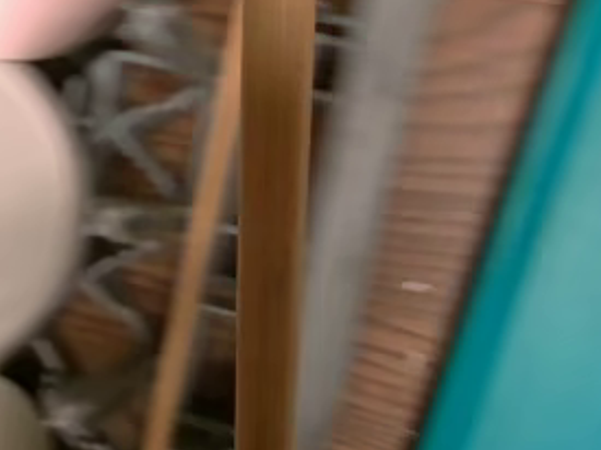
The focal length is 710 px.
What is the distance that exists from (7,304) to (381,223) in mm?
136

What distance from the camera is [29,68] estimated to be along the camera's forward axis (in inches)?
7.91

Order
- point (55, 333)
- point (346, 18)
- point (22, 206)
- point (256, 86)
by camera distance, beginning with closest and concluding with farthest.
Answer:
point (256, 86)
point (22, 206)
point (346, 18)
point (55, 333)

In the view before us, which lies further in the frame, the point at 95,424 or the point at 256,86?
the point at 95,424

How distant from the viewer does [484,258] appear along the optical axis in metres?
0.261

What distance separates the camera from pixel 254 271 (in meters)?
0.080

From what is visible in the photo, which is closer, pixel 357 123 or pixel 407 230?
pixel 357 123

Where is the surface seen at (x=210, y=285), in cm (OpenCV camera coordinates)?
(-3.1, 2.1, 24.2)

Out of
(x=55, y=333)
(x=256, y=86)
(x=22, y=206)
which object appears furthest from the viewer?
(x=55, y=333)

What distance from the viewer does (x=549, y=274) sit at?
0.259m

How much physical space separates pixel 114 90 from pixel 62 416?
0.386 feet

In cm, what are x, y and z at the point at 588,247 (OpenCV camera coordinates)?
(10.2, 0.8, 25.7)

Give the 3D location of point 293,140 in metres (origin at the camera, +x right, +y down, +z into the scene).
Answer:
(-0.001, -0.009, 0.078)

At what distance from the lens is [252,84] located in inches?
3.06

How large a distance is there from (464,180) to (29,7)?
6.23 inches

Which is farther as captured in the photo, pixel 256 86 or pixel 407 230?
pixel 407 230

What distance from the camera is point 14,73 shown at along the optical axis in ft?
0.643

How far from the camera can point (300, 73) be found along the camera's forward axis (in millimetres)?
78

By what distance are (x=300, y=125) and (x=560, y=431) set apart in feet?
0.725

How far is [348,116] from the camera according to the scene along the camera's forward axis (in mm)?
209

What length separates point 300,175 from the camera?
3.13 inches

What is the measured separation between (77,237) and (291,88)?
0.141 meters

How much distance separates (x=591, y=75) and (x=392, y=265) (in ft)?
0.314
